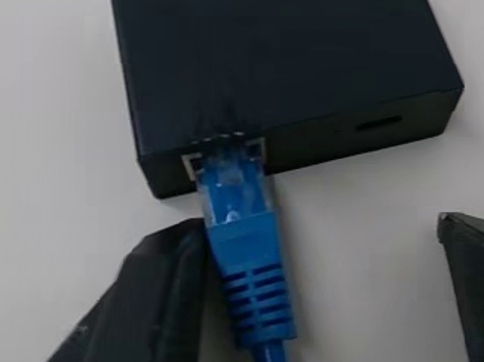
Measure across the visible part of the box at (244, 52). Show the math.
True size ≈ 5.4 cm
Edge pixels: (124, 76), (432, 15)
Size in pixels = sqrt((432 - 124)^2 + (76 - 15)^2) = 314 px
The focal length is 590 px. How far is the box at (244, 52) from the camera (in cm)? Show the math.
Depth = focal length * true size / size in pixels = 590 * 5.4 / 314 = 10.1 cm
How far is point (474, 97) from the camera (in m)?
0.12
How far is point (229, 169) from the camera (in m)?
0.10
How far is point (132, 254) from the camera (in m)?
0.09
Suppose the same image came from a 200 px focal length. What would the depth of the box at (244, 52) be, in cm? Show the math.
Depth = focal length * true size / size in pixels = 200 * 5.4 / 314 = 3.4 cm
